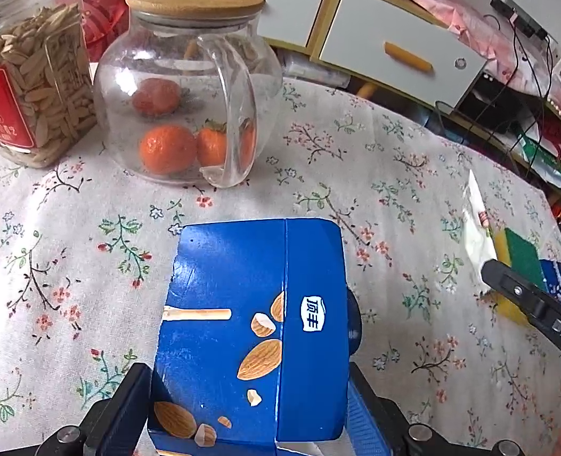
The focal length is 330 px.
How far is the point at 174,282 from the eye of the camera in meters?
0.121

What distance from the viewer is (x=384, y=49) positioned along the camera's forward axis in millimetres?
677

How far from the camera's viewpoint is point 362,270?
233mm

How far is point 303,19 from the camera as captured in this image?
652mm

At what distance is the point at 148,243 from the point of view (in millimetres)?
199

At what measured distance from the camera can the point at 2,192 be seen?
194mm

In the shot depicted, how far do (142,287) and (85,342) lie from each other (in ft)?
0.159

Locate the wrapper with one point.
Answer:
(477,233)

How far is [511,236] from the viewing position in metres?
0.283

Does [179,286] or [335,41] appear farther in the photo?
[335,41]

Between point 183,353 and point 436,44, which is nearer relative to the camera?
point 183,353

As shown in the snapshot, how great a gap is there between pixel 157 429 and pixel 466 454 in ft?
0.322

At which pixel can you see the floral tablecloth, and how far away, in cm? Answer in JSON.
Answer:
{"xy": [43, 254], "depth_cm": 17.4}

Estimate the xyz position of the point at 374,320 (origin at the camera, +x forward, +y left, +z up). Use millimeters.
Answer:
(212, -66, -62)

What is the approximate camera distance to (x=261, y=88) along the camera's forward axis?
0.213m

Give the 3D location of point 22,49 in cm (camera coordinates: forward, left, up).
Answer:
(14.2, 16.2, 13.0)

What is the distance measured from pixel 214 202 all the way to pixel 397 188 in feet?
0.565

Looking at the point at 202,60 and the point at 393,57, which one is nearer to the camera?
the point at 202,60

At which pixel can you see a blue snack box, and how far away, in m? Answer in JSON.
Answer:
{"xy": [256, 340], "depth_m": 0.105}

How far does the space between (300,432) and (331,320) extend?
3.9 cm
